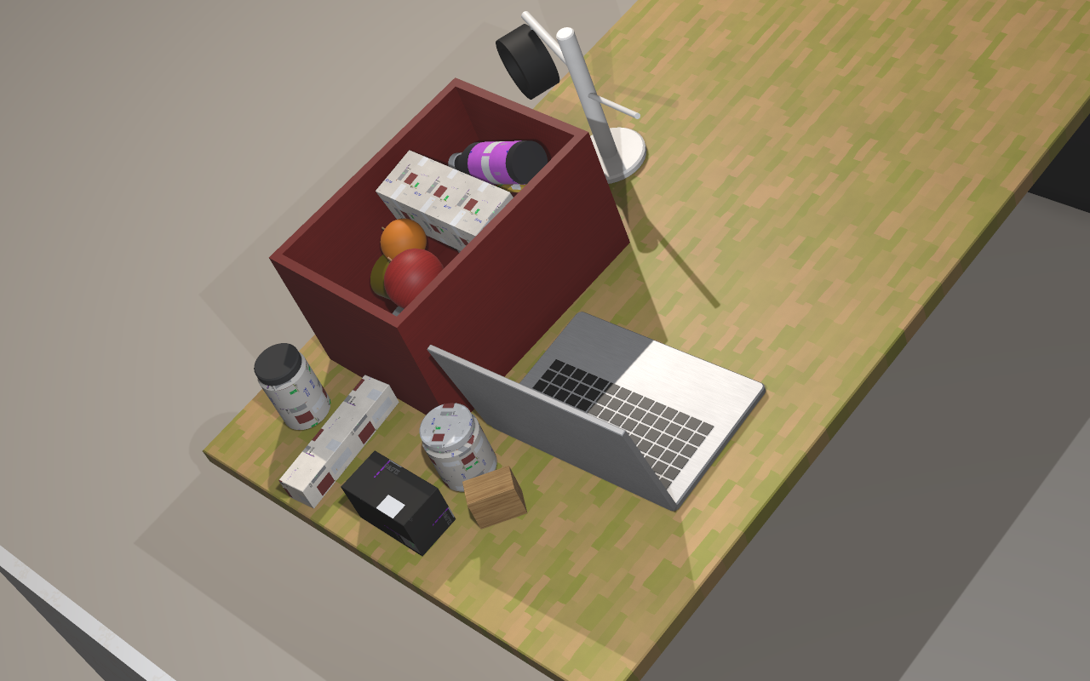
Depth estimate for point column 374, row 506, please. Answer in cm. 223 cm
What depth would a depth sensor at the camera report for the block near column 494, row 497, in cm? 221 cm
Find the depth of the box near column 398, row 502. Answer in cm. 223 cm
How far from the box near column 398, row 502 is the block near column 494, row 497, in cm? 12 cm
